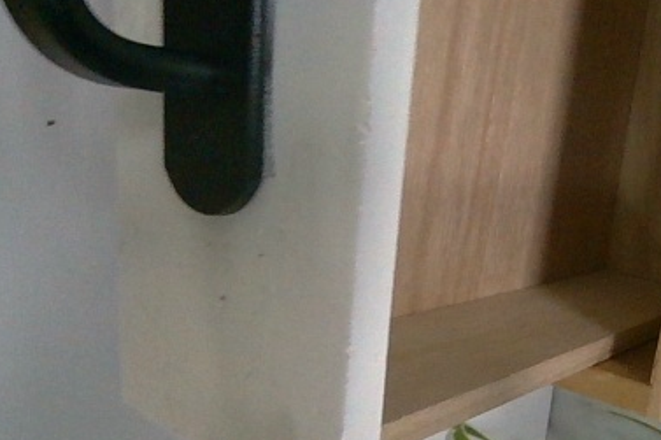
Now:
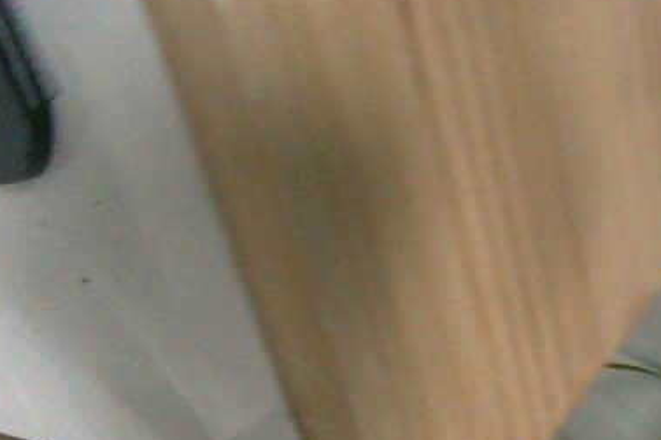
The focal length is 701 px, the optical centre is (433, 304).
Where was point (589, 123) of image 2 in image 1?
out of view
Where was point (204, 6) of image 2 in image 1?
out of view
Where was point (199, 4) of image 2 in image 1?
out of view
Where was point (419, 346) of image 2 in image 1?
out of view
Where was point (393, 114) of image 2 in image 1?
out of view
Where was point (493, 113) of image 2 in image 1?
out of view
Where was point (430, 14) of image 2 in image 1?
out of view
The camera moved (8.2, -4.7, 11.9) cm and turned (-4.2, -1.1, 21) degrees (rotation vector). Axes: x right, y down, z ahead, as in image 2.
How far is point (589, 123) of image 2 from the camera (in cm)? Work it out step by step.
Same point in image 1: out of view, so can't triangulate
Depth ≈ 13.2 cm
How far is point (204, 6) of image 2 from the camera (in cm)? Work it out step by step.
Same point in image 1: out of view, so can't triangulate
Depth ≈ 6.4 cm
